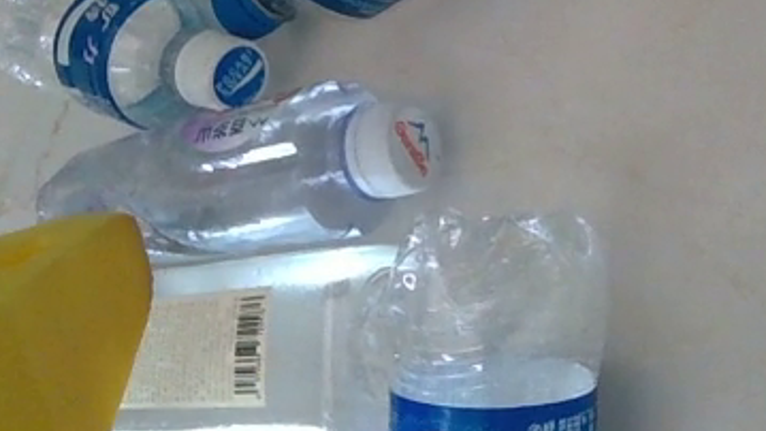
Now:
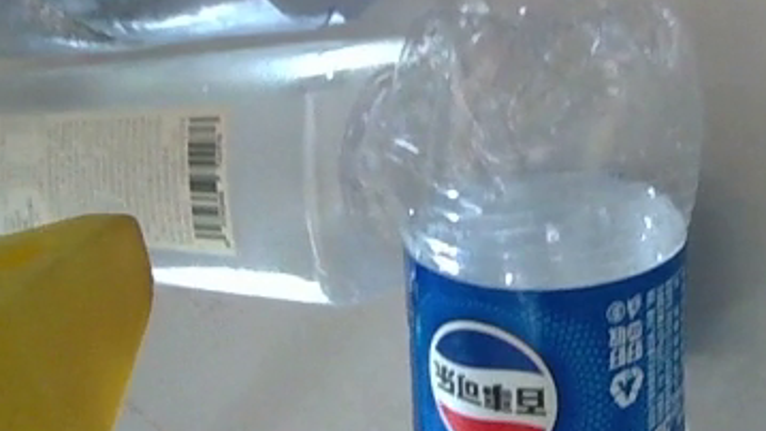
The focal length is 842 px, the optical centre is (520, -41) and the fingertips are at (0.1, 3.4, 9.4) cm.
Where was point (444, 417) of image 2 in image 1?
out of view
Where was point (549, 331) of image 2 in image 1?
out of view
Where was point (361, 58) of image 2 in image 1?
[371, 258]
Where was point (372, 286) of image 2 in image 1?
out of view
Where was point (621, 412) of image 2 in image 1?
out of view
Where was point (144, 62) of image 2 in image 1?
[207, 266]
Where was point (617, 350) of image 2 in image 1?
out of view
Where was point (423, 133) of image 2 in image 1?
[410, 300]
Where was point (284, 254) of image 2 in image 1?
[302, 406]
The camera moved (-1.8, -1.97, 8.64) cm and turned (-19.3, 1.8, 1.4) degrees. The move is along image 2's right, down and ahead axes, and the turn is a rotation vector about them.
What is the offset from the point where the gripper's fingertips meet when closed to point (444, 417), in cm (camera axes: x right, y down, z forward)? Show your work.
In image 1: out of view, so can't triangulate
Depth ≈ 15.2 cm
Right of the camera = (x − centre x) × depth / focal length = (444 − 520) × 15.2 / 842 = -1.4 cm
Down from the camera = (y − centre y) × depth / focal length = (417 − (-41)) × 15.2 / 842 = 8.3 cm
From the fingertips = (right, down, depth) − fingertips = (-1.4, 8.3, 15.2) − (0.1, 3.4, 9.4) = (-1.5, 4.9, 5.8) cm
Between the fingers? no
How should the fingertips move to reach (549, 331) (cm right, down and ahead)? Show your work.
In image 1: out of view, so can't triangulate
Depth ≈ 14.4 cm
Right of the camera = (x − centre x) × depth / focal length = (549 − 520) × 14.4 / 842 = 0.5 cm
Down from the camera = (y − centre y) × depth / focal length = (331 − (-41)) × 14.4 / 842 = 6.4 cm
From the fingertips = (right, down, depth) − fingertips = (0.5, 6.4, 14.4) − (0.1, 3.4, 9.4) = (0.4, 3.0, 5.0) cm
Between the fingers? no
